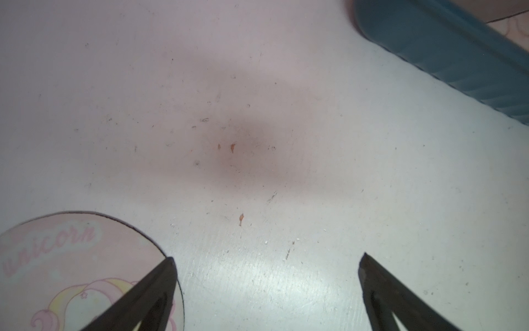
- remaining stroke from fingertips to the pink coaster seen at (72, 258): 4.1cm
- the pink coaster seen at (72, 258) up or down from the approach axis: down
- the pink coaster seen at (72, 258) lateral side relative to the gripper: left
